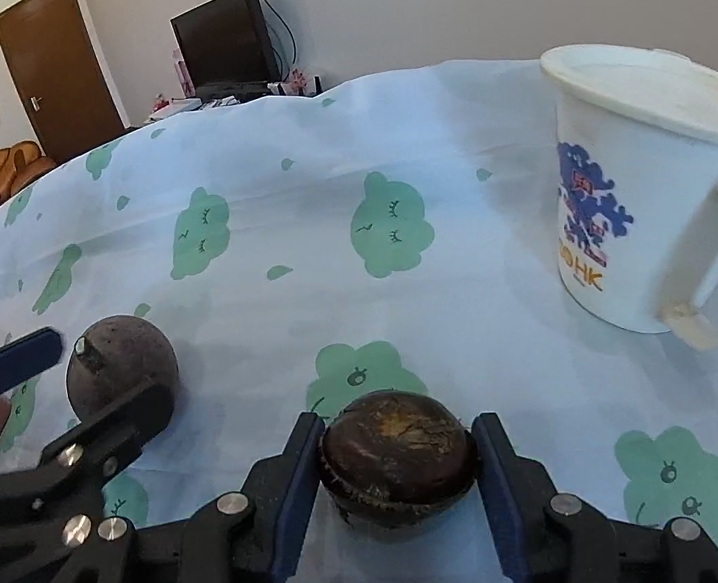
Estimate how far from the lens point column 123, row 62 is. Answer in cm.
274.7cm.
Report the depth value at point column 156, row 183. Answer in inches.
10.5in.
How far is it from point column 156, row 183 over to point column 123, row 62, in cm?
365.4cm.
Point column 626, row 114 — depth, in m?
0.088m.
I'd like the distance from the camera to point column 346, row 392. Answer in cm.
14.9cm.
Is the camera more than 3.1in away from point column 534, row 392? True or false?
True.
